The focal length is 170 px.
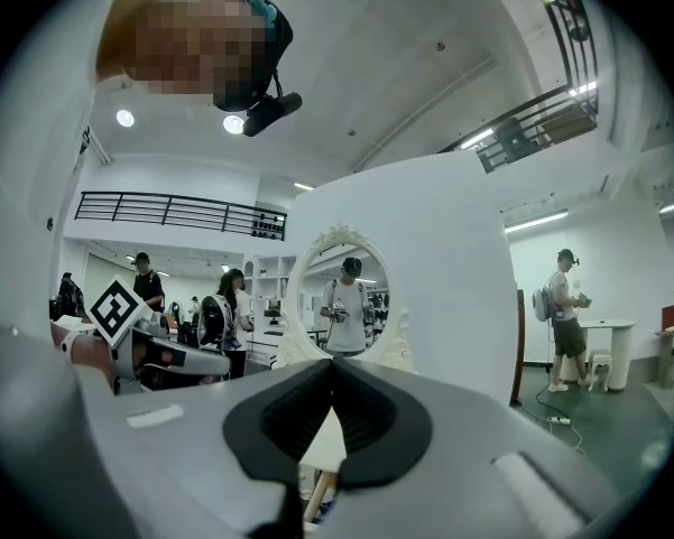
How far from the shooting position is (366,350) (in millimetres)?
727

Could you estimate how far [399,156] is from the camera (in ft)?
14.939

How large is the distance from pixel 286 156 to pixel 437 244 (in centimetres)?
487.2

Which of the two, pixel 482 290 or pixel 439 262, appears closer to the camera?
pixel 482 290

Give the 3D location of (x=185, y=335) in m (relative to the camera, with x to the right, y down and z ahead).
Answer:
(-2.469, 1.071, 2.082)

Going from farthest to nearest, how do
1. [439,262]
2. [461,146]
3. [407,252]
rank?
[461,146] → [407,252] → [439,262]

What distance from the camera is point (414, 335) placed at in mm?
788

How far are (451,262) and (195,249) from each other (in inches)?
173.29

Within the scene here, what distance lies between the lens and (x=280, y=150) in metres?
3.971

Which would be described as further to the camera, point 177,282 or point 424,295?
point 177,282

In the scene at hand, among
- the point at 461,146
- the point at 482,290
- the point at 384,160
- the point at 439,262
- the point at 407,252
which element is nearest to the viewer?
the point at 482,290

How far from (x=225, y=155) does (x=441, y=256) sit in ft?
17.157

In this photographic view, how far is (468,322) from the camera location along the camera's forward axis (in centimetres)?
65.2

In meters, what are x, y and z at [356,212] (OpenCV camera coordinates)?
(0.167, -0.498, 1.436)

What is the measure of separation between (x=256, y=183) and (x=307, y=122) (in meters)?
2.078

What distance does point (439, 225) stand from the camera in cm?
84.3

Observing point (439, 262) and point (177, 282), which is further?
point (177, 282)

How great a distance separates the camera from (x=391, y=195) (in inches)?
45.78

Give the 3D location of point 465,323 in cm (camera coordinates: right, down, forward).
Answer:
(59.5, 24.3, 65.7)

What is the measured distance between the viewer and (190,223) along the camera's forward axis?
302.2 centimetres

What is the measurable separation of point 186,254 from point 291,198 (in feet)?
10.905

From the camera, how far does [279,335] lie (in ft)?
6.852

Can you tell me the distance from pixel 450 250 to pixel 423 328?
1.372 ft
